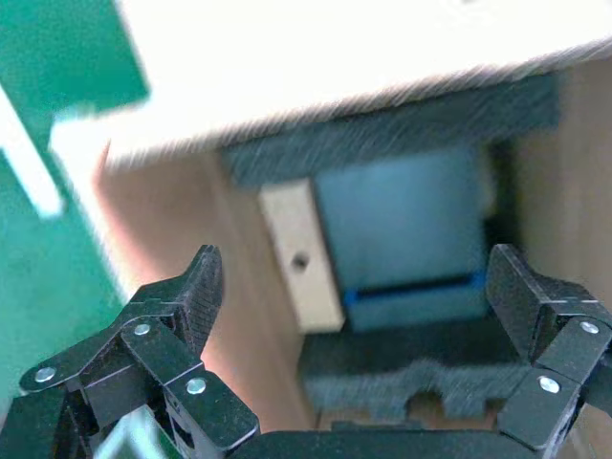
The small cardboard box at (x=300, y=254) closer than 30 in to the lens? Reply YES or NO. YES
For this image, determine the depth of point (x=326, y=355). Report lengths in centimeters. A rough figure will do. about 47 cm
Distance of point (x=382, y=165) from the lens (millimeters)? about 446 mm
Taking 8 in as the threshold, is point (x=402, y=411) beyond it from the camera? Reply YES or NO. YES
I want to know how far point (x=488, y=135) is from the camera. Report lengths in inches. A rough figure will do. about 12 in
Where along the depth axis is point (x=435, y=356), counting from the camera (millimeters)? about 422 mm
